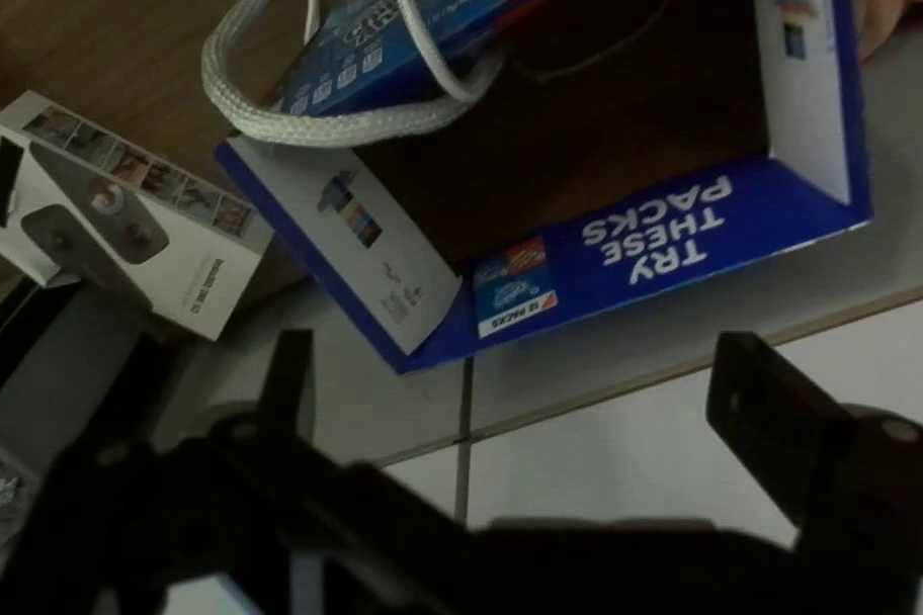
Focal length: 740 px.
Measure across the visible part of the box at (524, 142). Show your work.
Actual size ≈ 26.2 cm
Edge pixels: (273, 226), (854, 33)
Size in the image = sqrt((854 - 273)^2 + (226 - 33)^2) = 612 px
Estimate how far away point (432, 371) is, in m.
0.506
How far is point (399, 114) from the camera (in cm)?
33.2
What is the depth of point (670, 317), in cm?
41.7
